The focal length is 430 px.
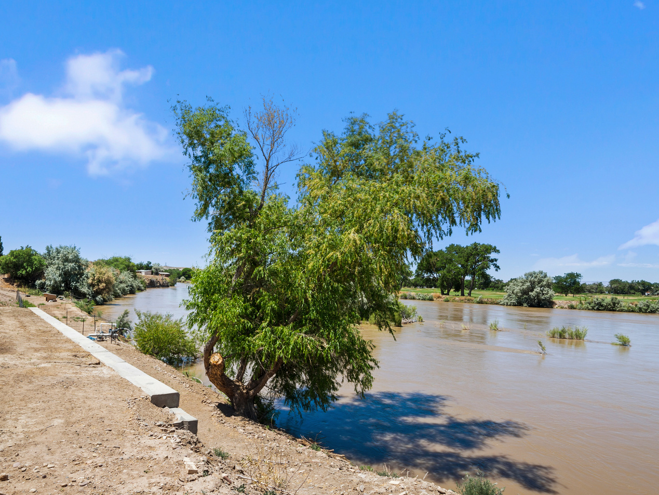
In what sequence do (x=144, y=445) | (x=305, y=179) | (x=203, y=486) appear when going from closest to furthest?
(x=203, y=486), (x=144, y=445), (x=305, y=179)

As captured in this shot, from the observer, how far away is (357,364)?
8940 millimetres

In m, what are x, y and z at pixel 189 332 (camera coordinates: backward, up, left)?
(-10.73, -2.27, 3.71)

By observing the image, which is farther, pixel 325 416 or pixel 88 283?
pixel 88 283

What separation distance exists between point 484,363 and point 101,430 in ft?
60.0

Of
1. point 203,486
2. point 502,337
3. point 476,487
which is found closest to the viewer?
point 203,486

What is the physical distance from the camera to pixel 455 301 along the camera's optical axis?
73.9 meters

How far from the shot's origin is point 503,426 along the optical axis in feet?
37.6

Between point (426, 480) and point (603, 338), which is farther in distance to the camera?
point (603, 338)

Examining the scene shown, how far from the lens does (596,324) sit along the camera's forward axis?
137ft

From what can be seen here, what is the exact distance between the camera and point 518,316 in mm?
47326

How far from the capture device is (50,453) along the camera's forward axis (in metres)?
4.20

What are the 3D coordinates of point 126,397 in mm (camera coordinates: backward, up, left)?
(-6360, -2416, 3264)

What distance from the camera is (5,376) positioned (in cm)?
687

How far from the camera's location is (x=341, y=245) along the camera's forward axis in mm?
8491

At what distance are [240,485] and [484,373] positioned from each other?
15.8 meters

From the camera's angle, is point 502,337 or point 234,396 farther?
point 502,337

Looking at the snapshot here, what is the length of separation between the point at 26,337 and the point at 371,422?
9.80 meters

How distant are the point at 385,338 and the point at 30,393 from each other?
2230cm

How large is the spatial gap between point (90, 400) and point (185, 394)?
3661 millimetres

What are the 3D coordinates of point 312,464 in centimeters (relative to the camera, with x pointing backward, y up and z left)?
(-637, -342, 28)

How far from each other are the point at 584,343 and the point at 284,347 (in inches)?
1024

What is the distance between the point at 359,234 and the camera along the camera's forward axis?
8.61m
